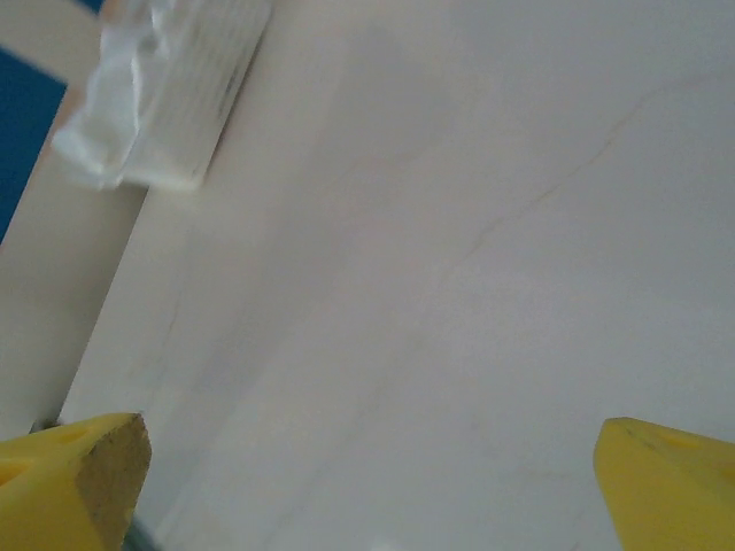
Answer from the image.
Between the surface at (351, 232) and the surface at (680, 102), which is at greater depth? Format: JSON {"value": "surface at (351, 232)"}
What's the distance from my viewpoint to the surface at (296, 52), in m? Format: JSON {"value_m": 0.54}
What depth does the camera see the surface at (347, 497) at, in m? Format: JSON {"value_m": 0.33}
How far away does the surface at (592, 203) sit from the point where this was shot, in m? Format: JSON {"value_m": 0.28}
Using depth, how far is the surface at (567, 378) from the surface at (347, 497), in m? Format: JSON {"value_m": 0.18}
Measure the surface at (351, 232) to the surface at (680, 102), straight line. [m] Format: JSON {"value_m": 0.25}
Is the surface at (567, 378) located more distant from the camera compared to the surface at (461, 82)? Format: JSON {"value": false}
